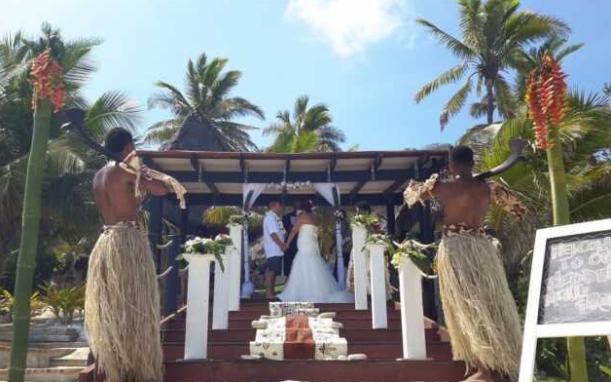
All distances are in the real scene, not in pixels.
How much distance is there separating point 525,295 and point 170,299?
18.6 feet

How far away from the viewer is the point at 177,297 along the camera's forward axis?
8.38m

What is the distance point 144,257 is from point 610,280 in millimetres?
2984

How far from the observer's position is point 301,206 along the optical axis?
8282mm

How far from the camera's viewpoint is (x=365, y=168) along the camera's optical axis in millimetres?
8395

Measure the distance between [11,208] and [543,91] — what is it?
11.9 meters

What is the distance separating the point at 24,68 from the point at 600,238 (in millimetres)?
13204

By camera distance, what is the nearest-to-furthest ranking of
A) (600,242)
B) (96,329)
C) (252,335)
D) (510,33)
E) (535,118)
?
(600,242) → (535,118) → (96,329) → (252,335) → (510,33)

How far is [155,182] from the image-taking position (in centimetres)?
397

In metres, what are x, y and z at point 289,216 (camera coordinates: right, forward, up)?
(-0.30, 9.83, -0.48)

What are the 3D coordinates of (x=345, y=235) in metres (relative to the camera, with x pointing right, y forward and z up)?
(0.84, 10.88, -0.92)

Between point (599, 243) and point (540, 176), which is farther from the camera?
point (540, 176)

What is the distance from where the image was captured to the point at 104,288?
373 centimetres

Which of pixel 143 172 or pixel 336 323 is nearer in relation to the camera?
pixel 143 172

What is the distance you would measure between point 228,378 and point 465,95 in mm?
16766

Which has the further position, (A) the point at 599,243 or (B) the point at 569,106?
(B) the point at 569,106

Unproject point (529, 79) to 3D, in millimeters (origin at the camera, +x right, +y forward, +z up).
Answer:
(1394, 3264, 692)

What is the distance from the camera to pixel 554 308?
250 centimetres

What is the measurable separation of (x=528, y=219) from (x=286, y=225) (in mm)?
4258

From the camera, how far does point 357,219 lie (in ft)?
22.5

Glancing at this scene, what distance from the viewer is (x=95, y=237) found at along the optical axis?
44.4 ft

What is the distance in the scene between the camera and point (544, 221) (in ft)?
28.6

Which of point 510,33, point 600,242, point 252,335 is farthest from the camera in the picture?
point 510,33
